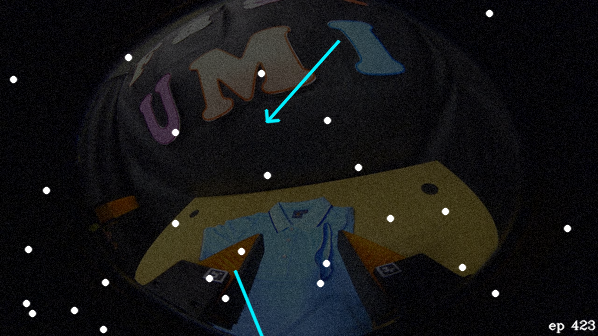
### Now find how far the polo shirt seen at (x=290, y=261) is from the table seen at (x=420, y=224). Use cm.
28.6 cm

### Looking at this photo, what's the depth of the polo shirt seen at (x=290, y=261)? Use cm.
24.0 cm

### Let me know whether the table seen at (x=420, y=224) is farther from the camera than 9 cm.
Yes

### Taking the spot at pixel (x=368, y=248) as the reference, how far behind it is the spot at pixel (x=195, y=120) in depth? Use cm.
27.8 cm

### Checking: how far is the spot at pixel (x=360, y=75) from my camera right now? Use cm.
30.0 cm

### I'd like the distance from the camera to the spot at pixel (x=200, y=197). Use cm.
56.7 cm

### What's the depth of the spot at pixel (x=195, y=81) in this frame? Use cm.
30.1 cm

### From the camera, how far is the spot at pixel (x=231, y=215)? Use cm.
42.0 cm

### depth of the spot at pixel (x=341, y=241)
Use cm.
13.1 cm

